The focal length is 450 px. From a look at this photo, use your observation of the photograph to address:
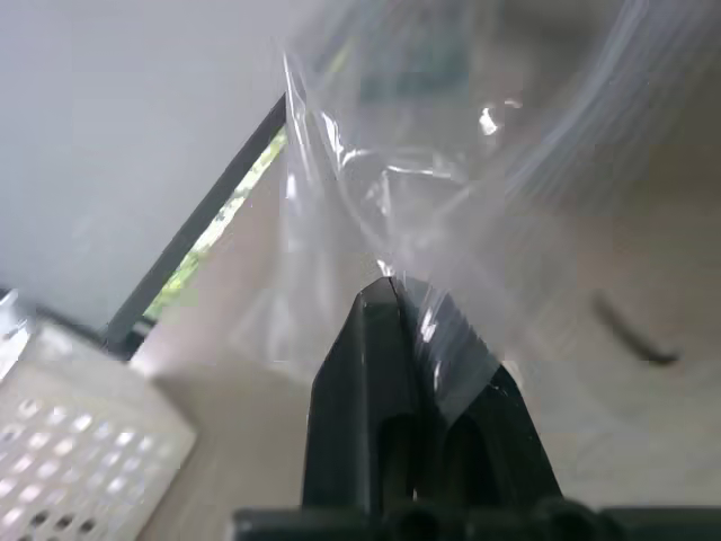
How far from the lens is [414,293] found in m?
0.078

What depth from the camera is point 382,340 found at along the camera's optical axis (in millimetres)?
69

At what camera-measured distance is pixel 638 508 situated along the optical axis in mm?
52

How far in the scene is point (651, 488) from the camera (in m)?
0.138

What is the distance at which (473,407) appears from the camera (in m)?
0.063

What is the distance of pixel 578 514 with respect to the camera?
0.167 ft

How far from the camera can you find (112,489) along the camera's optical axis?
24.9cm

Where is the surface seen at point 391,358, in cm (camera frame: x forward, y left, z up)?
(6.6, -0.5, -1.3)

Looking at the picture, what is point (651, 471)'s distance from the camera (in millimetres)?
140

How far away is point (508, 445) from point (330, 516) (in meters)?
0.025

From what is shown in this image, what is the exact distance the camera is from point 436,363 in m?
0.068

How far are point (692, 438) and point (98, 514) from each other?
0.943 feet

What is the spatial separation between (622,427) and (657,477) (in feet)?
0.055

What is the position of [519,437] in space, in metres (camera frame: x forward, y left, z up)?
(0.060, -0.022, -0.023)

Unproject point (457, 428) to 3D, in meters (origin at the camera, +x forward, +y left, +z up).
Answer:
(0.062, -0.014, -0.022)
